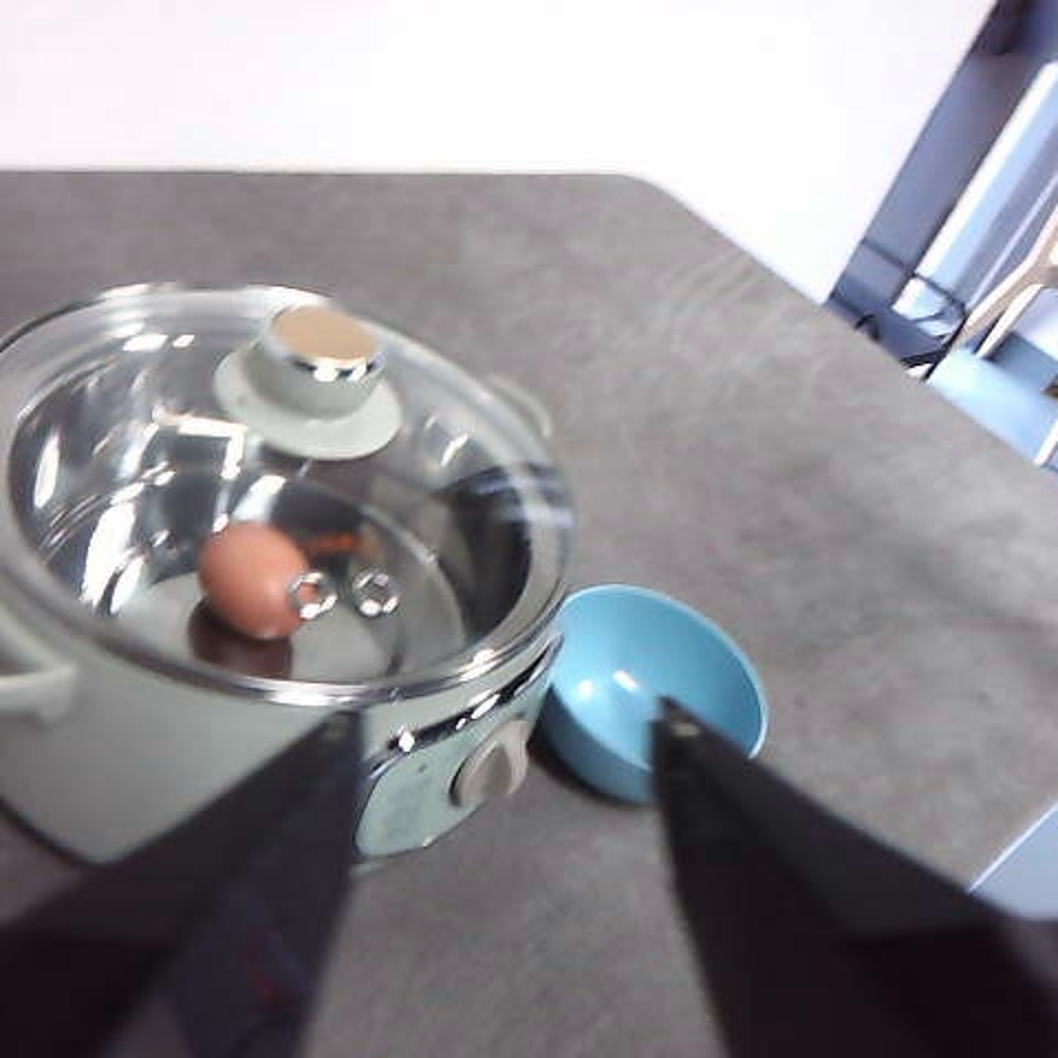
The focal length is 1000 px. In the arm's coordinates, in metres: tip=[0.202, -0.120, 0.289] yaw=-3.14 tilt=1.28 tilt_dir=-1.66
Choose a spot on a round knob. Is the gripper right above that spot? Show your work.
Round knob: at (497, 770)
Spot straight below the gripper: below the image
Offset right in the image ≈ 0.053 m
Offset up in the image ≈ 0.153 m
Image right, in the arm's axes = (cos(yaw), sin(yaw)) = (cos(-3.14), sin(-3.14)) = (-1.000, -0.002)
Image up, in the arm's axes = (-sin(yaw), cos(yaw)) = (0.002, -1.000)
Move = offset right * image right + offset up * image up = 0.053 * (-1.000, -0.002) + 0.153 * (0.002, -1.000) = (-0.053, -0.153) m
New position = tip + move = (0.202, -0.120) + (-0.053, -0.153) = (0.149, -0.273) m
Distance to move = sqrt((-0.053)^2 + (-0.153)^2) = 0.162 m
Lined up (within 0.02 m)? 0.162 >= 0.02, so no
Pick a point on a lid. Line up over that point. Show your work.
Lid: at (153, 417)
Spot straight below the gripper: below the image
Offset right in the image ≈ -0.111 m
Offset up in the image ≈ 0.281 m
Image right, in the arm's axes = (cos(yaw), sin(yaw)) = (cos(-3.14), sin(-3.14)) = (-1.000, -0.002)
Image up, in the arm's axes = (-sin(yaw), cos(yaw)) = (0.002, -1.000)
Move = offset right * image right + offset up * image up = -0.111 * (-1.000, -0.002) + 0.281 * (0.002, -1.000) = (0.112, -0.281) m
New position = tip + move = (0.202, -0.120) + (0.112, -0.281) = (0.314, -0.401) m
Distance to move = sqrt(0.112^2 + (-0.281)^2) = 0.302 m
Lined up already (within 0.02 m)? 0.302 >= 0.02, so no
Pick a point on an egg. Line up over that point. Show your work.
Egg: at (252, 563)
Spot straight below the gripper: below the image
Offset right in the image ≈ -0.055 m
Offset up in the image ≈ 0.234 m
Image right, in the arm's axes = (cos(yaw), sin(yaw)) = (cos(-3.14), sin(-3.14)) = (-1.000, -0.002)
Image up, in the arm's axes = (-sin(yaw), cos(yaw)) = (0.002, -1.000)
Move = offset right * image right + offset up * image up = -0.055 * (-1.000, -0.002) + 0.234 * (0.002, -1.000) = (0.055, -0.234) m
New position = tip + move = (0.202, -0.120) + (0.055, -0.234) = (0.257, -0.354) m
Distance to move = sqrt(0.055^2 + (-0.234)^2) = 0.240 m
Lined up already (within 0.02 m)? 0.240 >= 0.02, so no
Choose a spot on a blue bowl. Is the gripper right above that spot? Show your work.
Blue bowl: at (638, 644)
Spot straight below the gripper: below the image
Offset right in the image ≈ 0.146 m
Offset up in the image ≈ 0.299 m
Image right, in the arm's axes = (cos(yaw), sin(yaw)) = (cos(-3.14), sin(-3.14)) = (-1.000, -0.002)
Image up, in the arm's axes = (-sin(yaw), cos(yaw)) = (0.002, -1.000)
Move = offset right * image right + offset up * image up = 0.146 * (-1.000, -0.002) + 0.299 * (0.002, -1.000) = (-0.145, -0.299) m
New position = tip + move = (0.202, -0.120) + (-0.145, -0.299) = (0.057, -0.419) m
Distance to move = sqrt((-0.145)^2 + (-0.299)^2) = 0.332 m
Lined up (within 0.02 m)? 0.332 >= 0.02, so no
